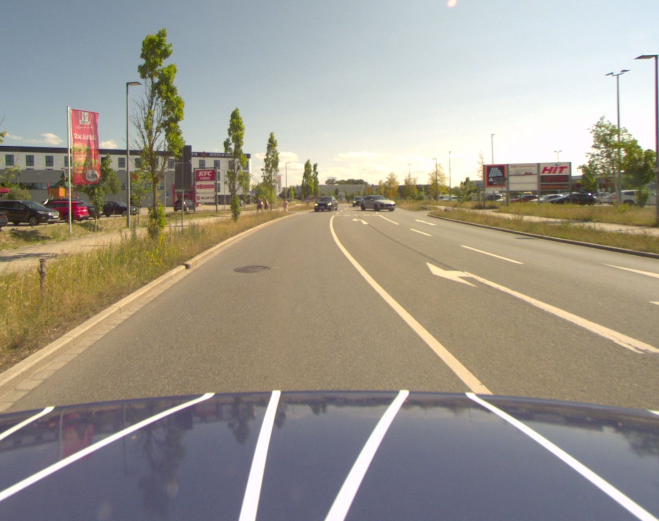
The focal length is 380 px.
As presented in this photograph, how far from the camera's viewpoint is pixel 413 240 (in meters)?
14.1

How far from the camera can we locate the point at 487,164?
1608 inches

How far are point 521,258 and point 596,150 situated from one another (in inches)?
671

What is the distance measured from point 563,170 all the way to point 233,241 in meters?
38.6

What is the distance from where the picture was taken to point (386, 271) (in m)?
8.54

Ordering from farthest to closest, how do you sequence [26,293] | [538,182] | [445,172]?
[445,172]
[538,182]
[26,293]

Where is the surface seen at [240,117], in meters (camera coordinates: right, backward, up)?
(-5.07, -19.94, 8.02)

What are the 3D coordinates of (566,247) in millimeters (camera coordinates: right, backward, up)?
(7324, -13268, 531)

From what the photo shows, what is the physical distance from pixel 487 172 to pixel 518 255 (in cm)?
3307

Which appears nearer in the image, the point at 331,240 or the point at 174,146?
the point at 174,146

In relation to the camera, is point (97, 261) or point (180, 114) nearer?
point (97, 261)

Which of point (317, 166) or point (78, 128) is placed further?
point (317, 166)

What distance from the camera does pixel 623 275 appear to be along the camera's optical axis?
8.74m

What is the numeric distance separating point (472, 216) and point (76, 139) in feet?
75.4

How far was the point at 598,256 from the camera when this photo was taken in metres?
11.4

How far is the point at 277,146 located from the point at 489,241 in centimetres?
2072

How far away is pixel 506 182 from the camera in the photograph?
4094 cm

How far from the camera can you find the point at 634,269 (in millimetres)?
9465

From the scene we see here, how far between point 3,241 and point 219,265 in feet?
53.2

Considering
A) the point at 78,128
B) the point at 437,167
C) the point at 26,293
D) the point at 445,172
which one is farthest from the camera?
the point at 445,172

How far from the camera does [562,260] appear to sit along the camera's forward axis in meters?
10.4

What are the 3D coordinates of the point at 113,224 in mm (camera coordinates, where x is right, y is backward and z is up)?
(-17001, -27310, 2699)

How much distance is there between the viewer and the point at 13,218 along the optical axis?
71.6 feet
